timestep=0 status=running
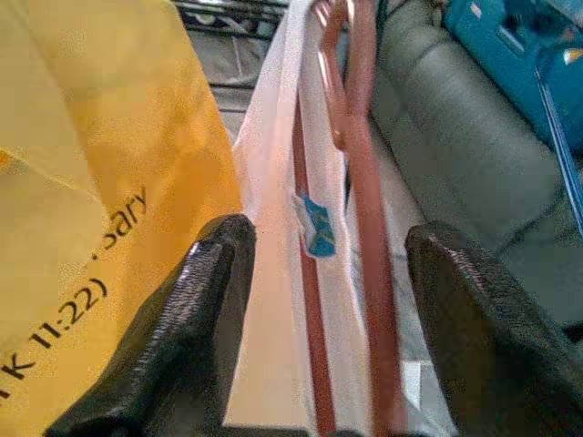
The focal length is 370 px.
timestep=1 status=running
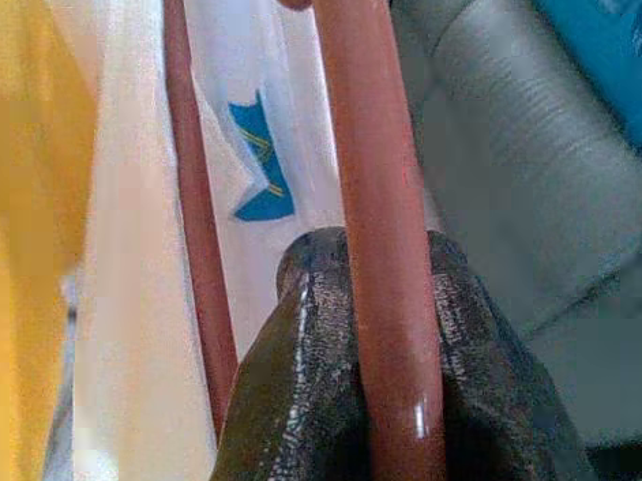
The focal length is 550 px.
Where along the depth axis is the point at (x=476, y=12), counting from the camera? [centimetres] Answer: 94.2 centimetres
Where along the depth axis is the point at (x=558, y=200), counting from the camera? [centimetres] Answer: 75.2 centimetres
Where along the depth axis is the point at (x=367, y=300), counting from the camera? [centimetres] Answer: 6.4 centimetres
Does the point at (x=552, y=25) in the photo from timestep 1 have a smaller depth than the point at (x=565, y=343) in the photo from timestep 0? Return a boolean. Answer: False
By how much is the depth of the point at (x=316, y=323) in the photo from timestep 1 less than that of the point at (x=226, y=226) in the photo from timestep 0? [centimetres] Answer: 2.0 centimetres
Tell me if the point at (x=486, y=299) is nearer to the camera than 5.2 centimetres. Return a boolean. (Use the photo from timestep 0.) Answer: False
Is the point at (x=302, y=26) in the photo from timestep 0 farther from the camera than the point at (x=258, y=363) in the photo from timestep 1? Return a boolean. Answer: True
